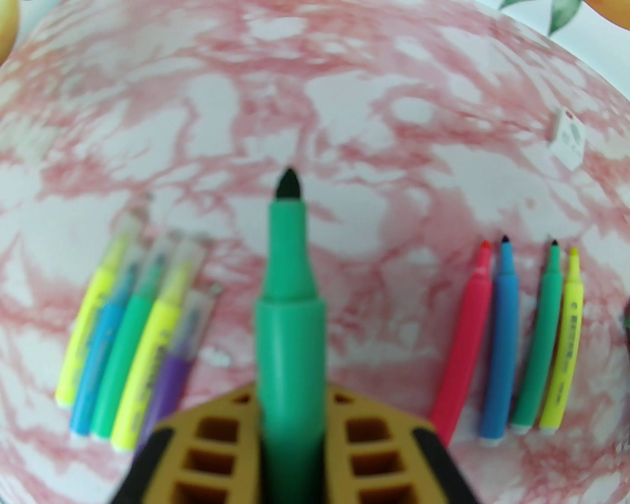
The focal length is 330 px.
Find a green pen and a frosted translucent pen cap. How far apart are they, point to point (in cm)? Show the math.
Green pen: at (548, 315), depth ≈ 14.1 cm
Frosted translucent pen cap: at (200, 303), depth ≈ 16.0 cm
Gap across the image ≈ 19.5 cm
Depth gap = 16.0 - 14.1 = 1.9 cm
Distance = √(gap across the image² + depth gap²) = √(19.5² + 1.9²) = 19.6 cm
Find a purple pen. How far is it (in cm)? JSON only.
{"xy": [189, 333], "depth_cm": 15.5}
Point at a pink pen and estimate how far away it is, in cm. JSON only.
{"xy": [475, 303], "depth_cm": 14.9}
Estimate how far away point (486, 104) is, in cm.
20.0
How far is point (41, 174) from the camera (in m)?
0.206
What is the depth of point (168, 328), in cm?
15.4
